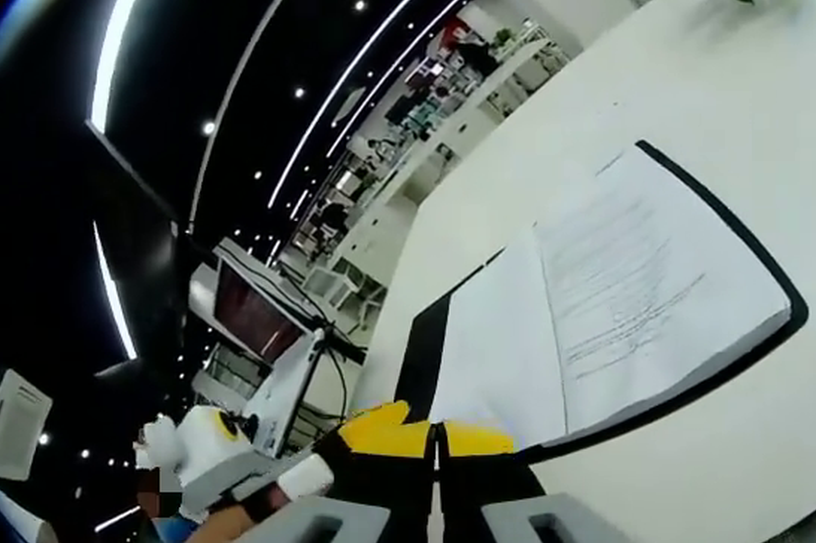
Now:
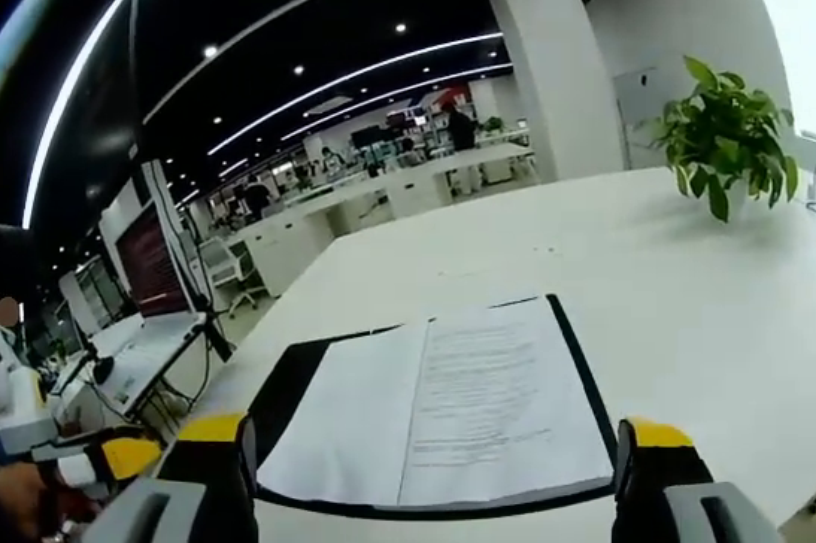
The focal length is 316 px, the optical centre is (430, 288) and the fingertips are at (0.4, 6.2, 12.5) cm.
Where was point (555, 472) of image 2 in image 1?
[731, 323]
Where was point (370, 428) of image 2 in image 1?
[515, 360]
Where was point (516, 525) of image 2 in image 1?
[707, 410]
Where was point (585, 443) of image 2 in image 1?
[747, 274]
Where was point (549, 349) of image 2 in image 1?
[663, 192]
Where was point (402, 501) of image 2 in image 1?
[571, 428]
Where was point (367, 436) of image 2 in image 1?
[515, 369]
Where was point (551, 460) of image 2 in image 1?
[720, 309]
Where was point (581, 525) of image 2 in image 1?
[777, 381]
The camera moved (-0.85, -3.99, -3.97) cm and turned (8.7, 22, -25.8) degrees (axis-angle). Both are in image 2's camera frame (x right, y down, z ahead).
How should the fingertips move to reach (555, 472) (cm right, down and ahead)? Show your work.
Same point in image 1: (731, 323)
Lens distortion: too large to triangulate
Depth ≈ 21.4 cm
Right of the camera ≈ 10.4 cm
Down from the camera ≈ 15.2 cm
From the fingertips = (right, down, depth) - fingertips = (10.4, 15.2, 21.4) - (0.4, 6.2, 12.5) = (10.0, 9.0, 8.9) cm
Between the fingers? no
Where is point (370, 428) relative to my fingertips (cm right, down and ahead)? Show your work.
Same point in image 1: (515, 360)
Lens distortion: too large to triangulate
Depth ≈ 32.7 cm
Right of the camera ≈ -6.7 cm
Down from the camera ≈ 15.9 cm
From the fingertips = (right, down, depth) - fingertips = (-6.7, 15.9, 32.7) - (0.4, 6.2, 12.5) = (-7.1, 9.7, 20.2) cm
Between the fingers? no
